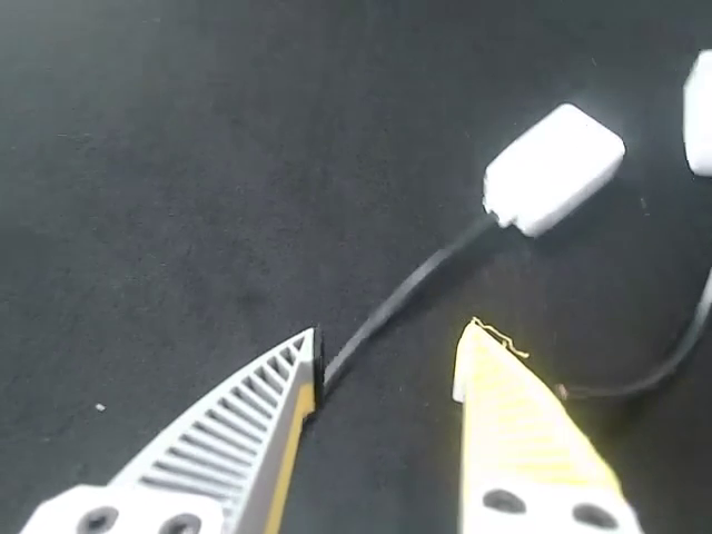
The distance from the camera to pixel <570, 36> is 25.8 centimetres.
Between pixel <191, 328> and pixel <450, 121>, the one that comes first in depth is pixel <191, 328>.
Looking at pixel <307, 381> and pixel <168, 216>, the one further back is pixel <168, 216>.
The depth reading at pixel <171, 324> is 21.5 centimetres.
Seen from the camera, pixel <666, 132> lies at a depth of 22.4 centimetres.
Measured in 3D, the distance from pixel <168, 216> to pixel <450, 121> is 14.4 centimetres.
